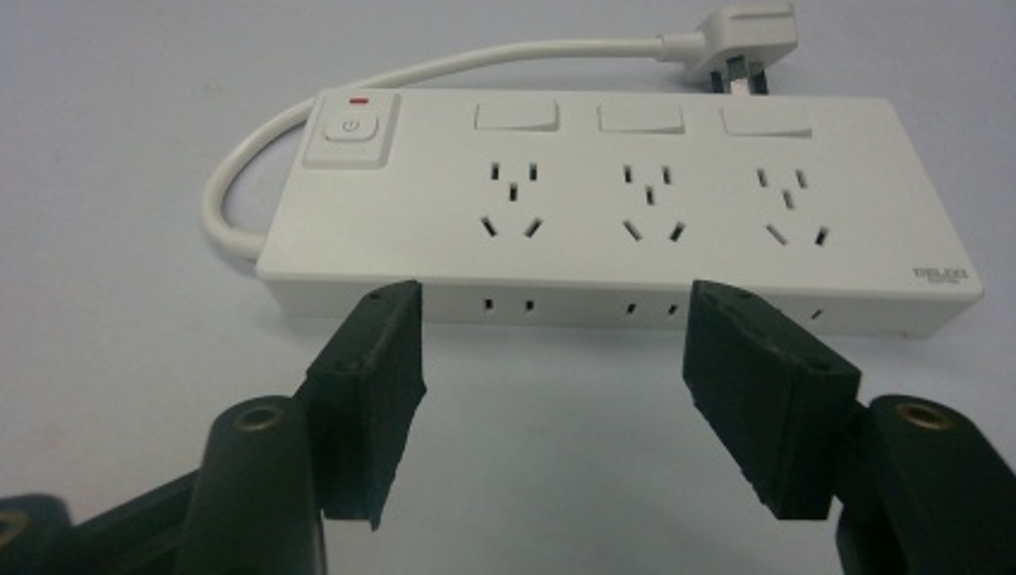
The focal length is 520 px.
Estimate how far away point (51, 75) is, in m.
0.248
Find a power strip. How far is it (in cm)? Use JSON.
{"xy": [624, 202], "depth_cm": 16.7}
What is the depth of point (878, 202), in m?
0.164
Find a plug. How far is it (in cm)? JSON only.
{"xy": [734, 39], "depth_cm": 19.7}
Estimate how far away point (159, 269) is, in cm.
18.6
